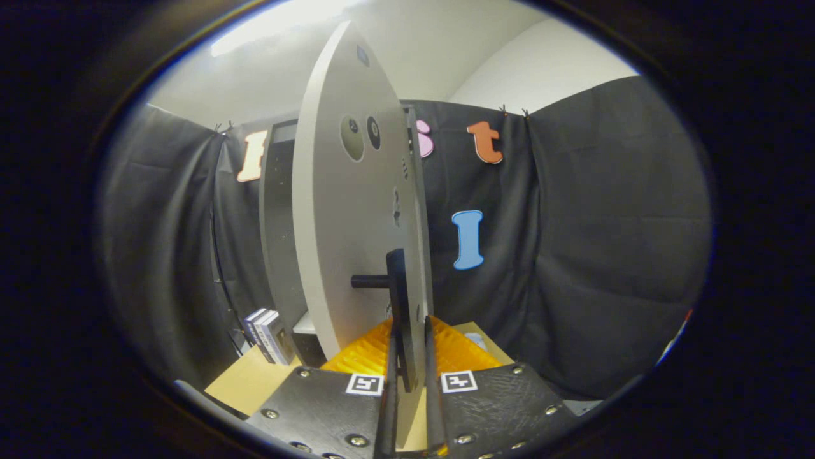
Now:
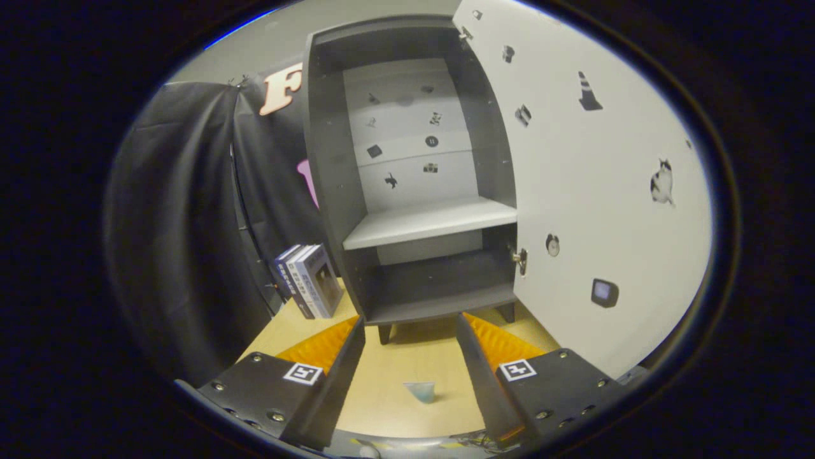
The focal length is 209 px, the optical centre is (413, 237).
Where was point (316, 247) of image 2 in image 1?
[276, 314]
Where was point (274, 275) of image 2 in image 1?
[242, 323]
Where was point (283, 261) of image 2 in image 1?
[251, 322]
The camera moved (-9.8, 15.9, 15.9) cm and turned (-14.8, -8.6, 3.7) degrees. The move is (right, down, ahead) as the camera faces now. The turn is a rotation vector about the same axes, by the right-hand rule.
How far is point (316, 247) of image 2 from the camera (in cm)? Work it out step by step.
In image 1: (276, 314)
Lens distortion: too large to triangulate
Estimated depth ≈ 67.2 cm
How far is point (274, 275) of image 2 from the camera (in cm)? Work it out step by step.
In image 1: (242, 323)
Lens distortion: too large to triangulate
Estimated depth ≈ 84.4 cm
